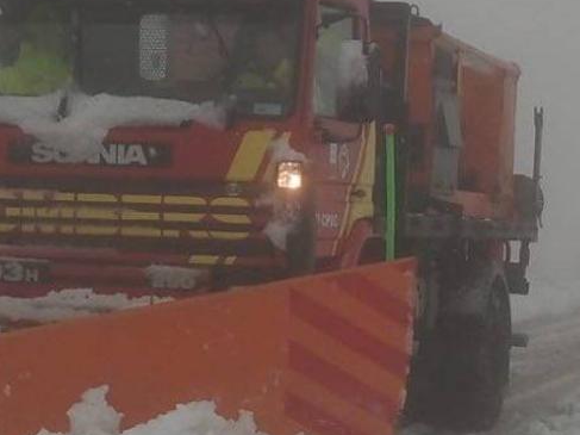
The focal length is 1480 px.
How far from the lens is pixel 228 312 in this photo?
21.1ft

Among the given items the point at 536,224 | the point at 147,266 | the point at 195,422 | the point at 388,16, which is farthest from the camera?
the point at 536,224

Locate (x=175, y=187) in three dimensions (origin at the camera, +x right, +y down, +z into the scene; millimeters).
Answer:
(-575, -150, 7433)

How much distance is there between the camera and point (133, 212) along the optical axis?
24.4 ft

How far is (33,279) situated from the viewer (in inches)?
297

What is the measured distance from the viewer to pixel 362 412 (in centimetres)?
682

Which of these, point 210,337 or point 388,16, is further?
point 388,16

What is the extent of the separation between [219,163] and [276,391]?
1440 mm

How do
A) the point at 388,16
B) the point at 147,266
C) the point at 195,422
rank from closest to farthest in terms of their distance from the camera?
the point at 195,422, the point at 147,266, the point at 388,16

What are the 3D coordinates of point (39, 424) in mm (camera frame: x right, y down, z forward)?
(-1083, 898, 6355)

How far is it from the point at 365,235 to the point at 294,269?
3.70 feet

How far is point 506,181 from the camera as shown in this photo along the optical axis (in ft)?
41.1

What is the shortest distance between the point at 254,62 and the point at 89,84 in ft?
2.93

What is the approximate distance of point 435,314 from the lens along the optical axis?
10596 mm

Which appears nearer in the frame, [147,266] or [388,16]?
[147,266]

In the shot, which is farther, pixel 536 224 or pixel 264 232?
pixel 536 224

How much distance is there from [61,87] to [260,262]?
150cm

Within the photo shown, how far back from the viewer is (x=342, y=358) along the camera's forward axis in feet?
22.0

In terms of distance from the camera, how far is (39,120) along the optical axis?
25.1 ft

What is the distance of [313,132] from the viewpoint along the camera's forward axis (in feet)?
24.9

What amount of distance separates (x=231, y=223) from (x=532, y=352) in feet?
33.4

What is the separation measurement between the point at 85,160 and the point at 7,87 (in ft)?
2.45

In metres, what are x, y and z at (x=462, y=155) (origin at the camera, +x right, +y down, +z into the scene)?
(1.30, -0.47, 11.32)
